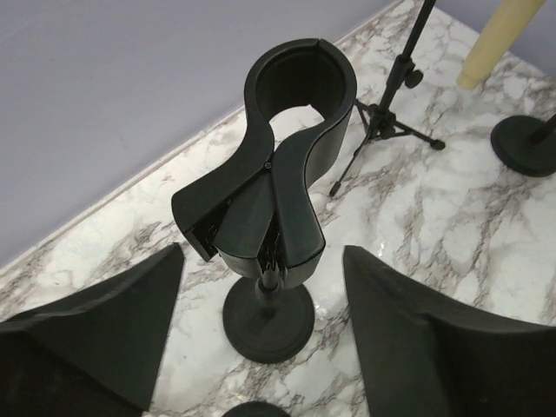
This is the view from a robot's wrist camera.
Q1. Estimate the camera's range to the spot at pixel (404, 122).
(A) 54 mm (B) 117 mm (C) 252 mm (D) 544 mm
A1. (D) 544 mm

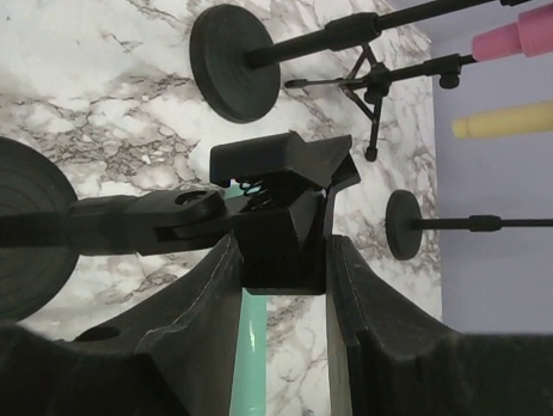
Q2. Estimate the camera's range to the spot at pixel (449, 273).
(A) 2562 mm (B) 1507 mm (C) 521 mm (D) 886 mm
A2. (D) 886 mm

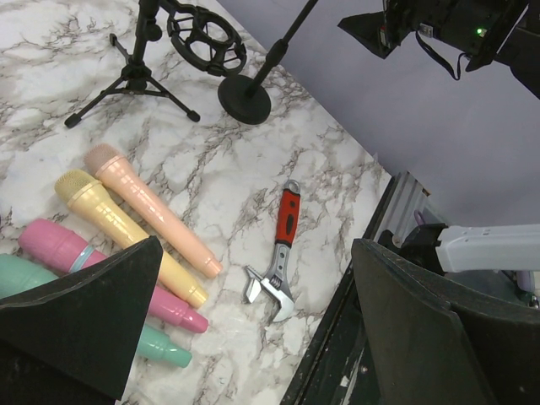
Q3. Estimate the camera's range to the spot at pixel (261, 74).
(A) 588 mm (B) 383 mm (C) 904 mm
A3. (A) 588 mm

